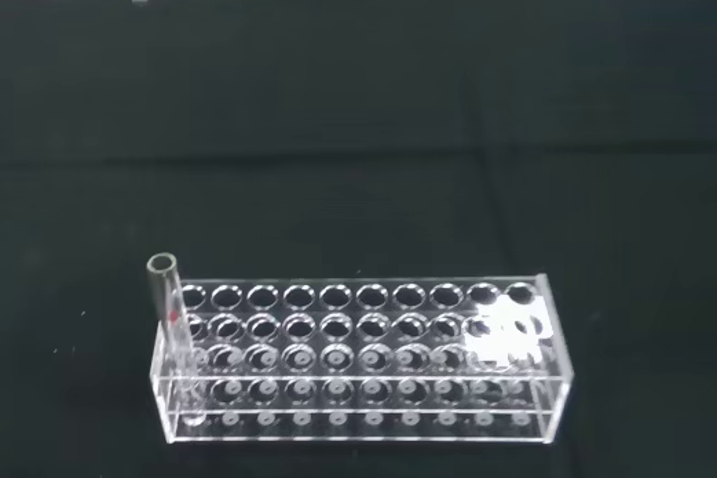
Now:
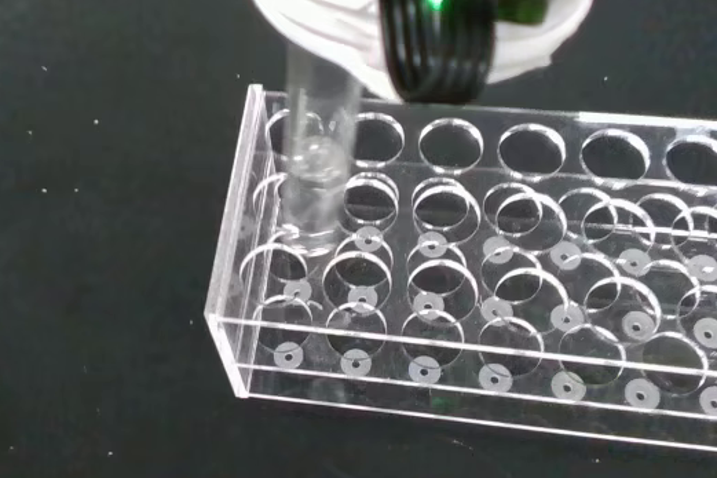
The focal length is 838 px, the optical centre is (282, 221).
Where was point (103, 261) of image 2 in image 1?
[90, 383]
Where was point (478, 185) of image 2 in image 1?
[277, 313]
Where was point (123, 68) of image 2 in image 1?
[95, 282]
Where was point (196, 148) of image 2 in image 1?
[139, 320]
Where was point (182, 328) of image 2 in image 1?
[135, 412]
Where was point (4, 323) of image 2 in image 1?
[36, 419]
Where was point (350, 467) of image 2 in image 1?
[228, 469]
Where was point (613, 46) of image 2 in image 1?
[362, 253]
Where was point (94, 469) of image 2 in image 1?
out of view
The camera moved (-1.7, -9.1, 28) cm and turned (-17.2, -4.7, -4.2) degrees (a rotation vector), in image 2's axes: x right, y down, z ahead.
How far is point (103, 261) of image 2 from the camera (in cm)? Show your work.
Same point in image 1: (90, 383)
Lens distortion: small
With the camera's turn undone = (90, 383) rotated by (17.2, 4.7, 4.2) degrees = (161, 117)
Shift in y = 117 - 261 = -144 px
Pixels from centre = 117 - 221 = -104 px
Depth = (focal length * move down - pixels from centre * move ahead) / shift = (838 * (-9.1) - (-104) * 28) / (-144) = (-7625.8 - (-2912)) / (-144) = -4713.8 / (-144) = 32.7 cm
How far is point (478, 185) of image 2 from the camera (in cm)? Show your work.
Same point in image 1: (277, 313)
Lens distortion: small
With the camera's turn undone = (277, 313) rotated by (17.2, 4.7, 4.2) degrees = (349, 61)
Shift in x = 349 - 478 = -129 px
Pixels from centre = 349 - 282 = 67 px
Depth = (focal length * move right - pixels from centre * move ahead) / shift = (838 * (-1.7) - 67 * 28) / (-129) = (-1424.6 - 1876) / (-129) = -3300.6 / (-129) = 25.6 cm
